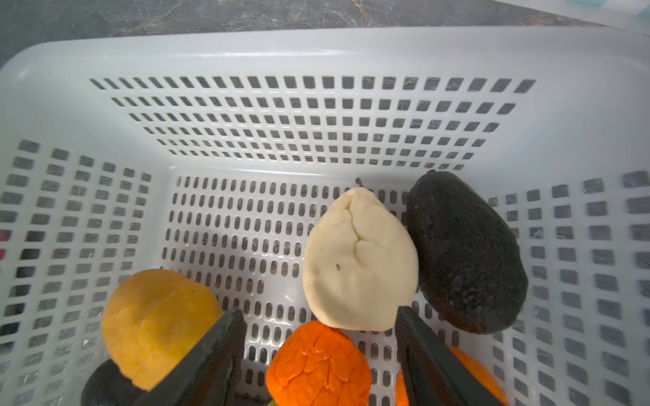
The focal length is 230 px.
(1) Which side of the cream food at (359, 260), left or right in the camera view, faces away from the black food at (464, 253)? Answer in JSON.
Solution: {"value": "left"}
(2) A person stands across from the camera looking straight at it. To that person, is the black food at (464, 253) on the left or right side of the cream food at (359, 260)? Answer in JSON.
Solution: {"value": "left"}
